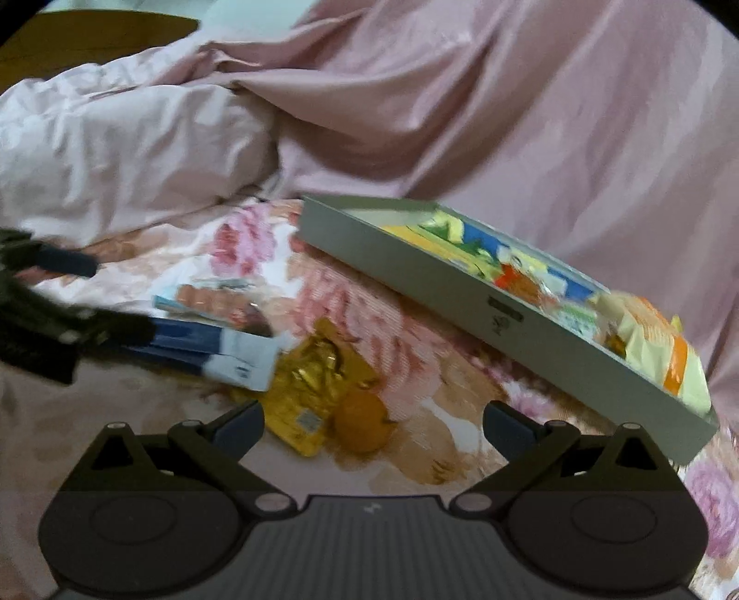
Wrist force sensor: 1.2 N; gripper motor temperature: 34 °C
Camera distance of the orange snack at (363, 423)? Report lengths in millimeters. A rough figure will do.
185 mm

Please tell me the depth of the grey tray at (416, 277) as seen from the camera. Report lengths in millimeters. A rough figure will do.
213 mm

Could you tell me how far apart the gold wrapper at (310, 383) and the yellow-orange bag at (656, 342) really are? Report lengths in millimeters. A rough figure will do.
223 mm

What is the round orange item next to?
It is next to a shiny gold wrapper.

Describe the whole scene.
A grey tray holding several colourful packages rests on a floral sheet, with pink fabric draped behind it. A gold wrapper, a round orange item and a clear package lie on the sheet beside the tray. Dark gripper fingers show at the bottom, and another dark gripper-like device with blue and white tips reaches in from the left.

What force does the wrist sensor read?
The wrist force sensor reads 1.2 N.

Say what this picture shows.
It shows a gripper's view of wrapped items on and around a tray on flower-patterned fabric.

